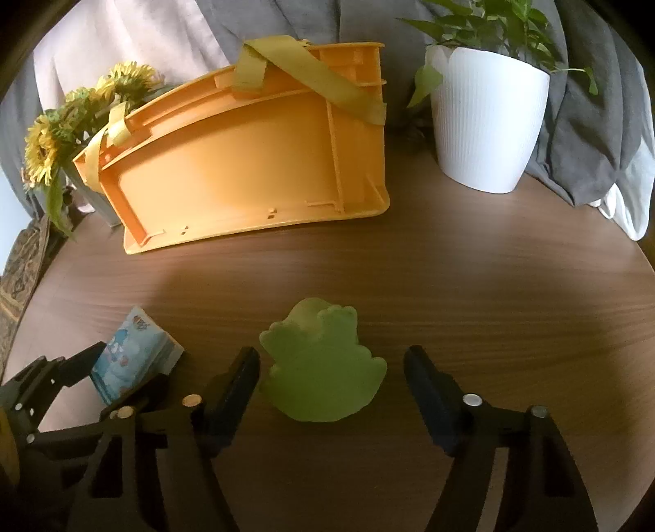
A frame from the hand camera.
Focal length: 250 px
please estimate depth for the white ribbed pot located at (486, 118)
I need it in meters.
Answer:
0.162 m
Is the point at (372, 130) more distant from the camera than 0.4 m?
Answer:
no
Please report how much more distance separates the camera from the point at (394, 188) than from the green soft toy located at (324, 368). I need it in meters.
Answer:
0.138 m
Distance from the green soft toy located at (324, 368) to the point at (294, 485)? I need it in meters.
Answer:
0.065 m
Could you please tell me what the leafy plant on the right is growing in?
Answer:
The leafy plant is in a white ribbed pot.
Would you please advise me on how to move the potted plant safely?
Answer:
Hold the pot firmly around its sides and keep it upright, without pulling on the leaves.
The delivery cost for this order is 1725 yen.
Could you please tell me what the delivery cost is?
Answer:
1725 yen
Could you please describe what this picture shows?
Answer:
A wooden tabletop seen from a gripper's camera holds a green figure-shaped object, a small blue and white packet, an orange plastic crate tipped on its side, yellow flowers and a potted plant, with grey and white fabric behind.
